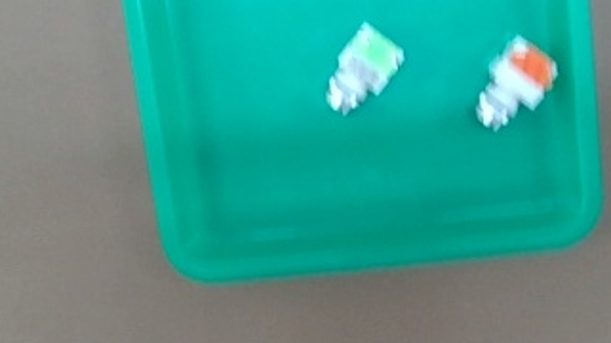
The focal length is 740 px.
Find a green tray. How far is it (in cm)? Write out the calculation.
Location: (229, 134)
Edge pixels: (140, 111), (594, 62)
Apparent size = √((594 - 140)² + (111 - 62)²) = 457 px
True size ≈ 33.6 cm
Distance from the camera = focal length × true size / apparent size = 740 × 33.6 / 457 = 54.4 cm
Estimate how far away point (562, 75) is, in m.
0.544
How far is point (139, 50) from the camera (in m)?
0.550
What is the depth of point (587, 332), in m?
0.592
